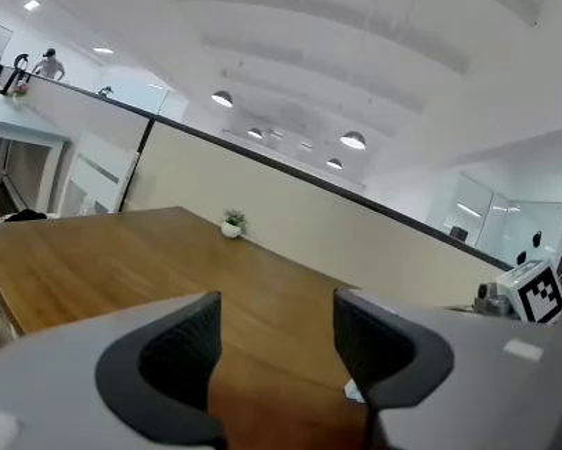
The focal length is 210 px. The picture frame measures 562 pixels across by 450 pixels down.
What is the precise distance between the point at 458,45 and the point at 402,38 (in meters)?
0.88

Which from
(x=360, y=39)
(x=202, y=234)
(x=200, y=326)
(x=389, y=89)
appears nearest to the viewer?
(x=200, y=326)

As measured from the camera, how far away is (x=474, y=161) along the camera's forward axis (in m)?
2.11

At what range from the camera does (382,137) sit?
4.69 metres

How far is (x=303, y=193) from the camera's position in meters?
0.66

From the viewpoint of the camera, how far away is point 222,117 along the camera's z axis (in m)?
5.76

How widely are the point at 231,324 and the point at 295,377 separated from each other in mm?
117

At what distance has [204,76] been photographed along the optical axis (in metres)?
4.37

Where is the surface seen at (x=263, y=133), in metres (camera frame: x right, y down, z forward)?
(-0.543, -2.769, 5.933)

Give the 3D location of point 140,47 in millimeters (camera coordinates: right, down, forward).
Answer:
(-2781, -3289, 2703)

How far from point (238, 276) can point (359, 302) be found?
387 mm

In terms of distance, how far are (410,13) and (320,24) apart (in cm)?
148.2

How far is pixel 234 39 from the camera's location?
11.076ft

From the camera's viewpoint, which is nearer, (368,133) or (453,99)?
(453,99)

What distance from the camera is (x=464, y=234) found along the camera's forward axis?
199.2 cm

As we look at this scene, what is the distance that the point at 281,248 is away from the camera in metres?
0.70

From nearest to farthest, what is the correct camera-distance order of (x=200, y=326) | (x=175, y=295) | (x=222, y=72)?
(x=200, y=326), (x=175, y=295), (x=222, y=72)

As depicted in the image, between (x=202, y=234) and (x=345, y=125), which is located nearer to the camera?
(x=202, y=234)

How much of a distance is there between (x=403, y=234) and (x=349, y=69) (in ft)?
13.48

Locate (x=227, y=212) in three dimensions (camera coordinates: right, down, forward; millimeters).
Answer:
(-168, -37, 648)

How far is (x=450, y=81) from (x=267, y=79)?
4.04 metres

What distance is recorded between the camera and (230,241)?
0.62 m

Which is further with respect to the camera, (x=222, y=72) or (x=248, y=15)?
(x=222, y=72)
